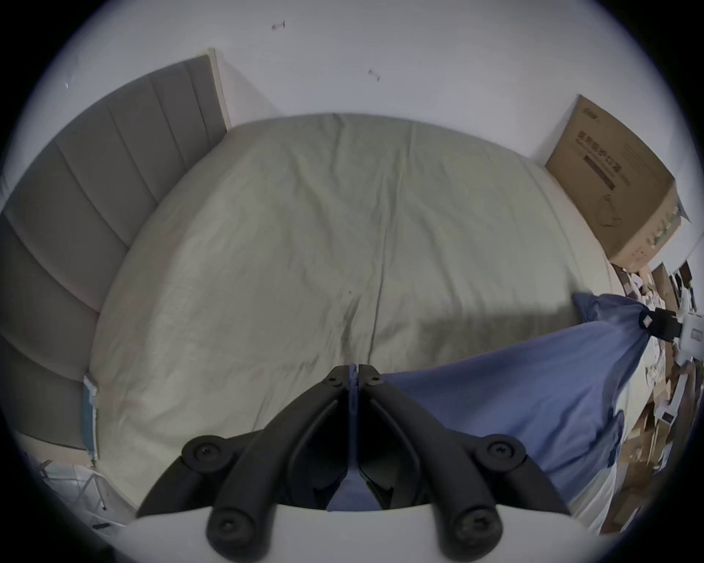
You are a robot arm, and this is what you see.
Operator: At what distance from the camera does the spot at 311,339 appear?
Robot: Approximately 22.6 centimeters
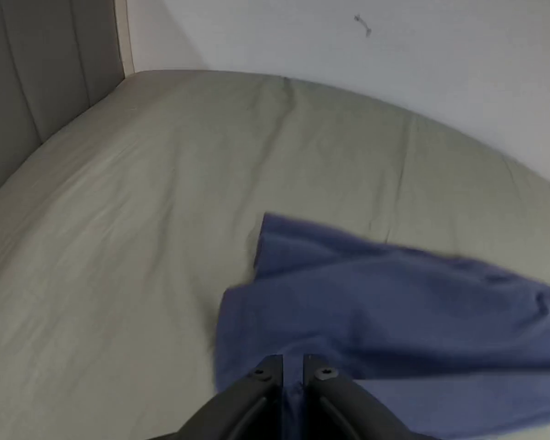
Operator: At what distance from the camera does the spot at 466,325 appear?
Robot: Approximately 18.2 centimeters
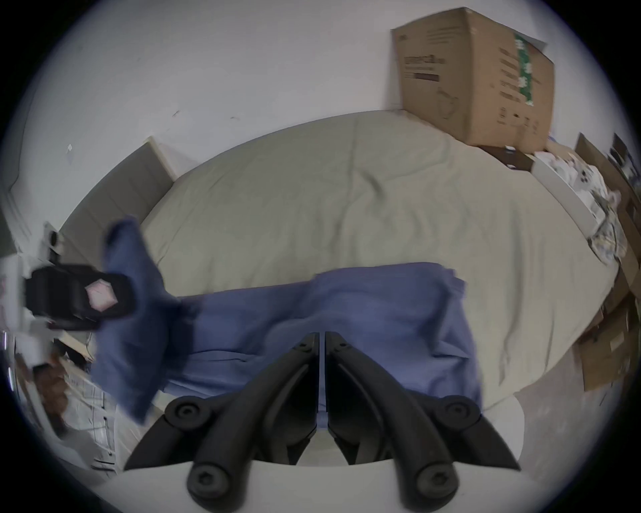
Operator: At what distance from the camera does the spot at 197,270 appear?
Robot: Approximately 32.1 centimeters
